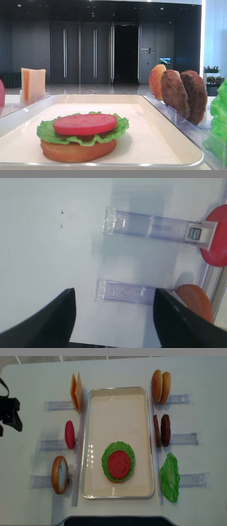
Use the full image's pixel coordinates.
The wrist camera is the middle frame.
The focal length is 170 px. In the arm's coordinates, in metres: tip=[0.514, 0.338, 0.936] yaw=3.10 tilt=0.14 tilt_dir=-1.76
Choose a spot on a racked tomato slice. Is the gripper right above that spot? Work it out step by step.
Racked tomato slice: at (218, 238)
Going straight down, the gripper lands at: (111, 249)
Offset right in the image ≈ 0.132 m
Offset up in the image ≈ 0.025 m
Image right, in the arm's axes = (cos(yaw), sin(yaw)) = (cos(3.10), sin(3.10)) = (-0.999, 0.042)
Image up, in the arm's axes = (-sin(yaw), cos(yaw)) = (-0.042, -0.999)
Move = offset right × image right + offset up × image up = 0.132 × (-0.999, 0.042) + 0.025 × (-0.042, -0.999) = (-0.133, -0.019) m
New position = tip + move = (0.514, 0.338) + (-0.133, -0.019) = (0.381, 0.319) m
Distance to move = √((-0.133)² + (-0.019)²) = 0.134 m
Lined up (within 0.02 m)? 0.134 ≥ 0.02, so no
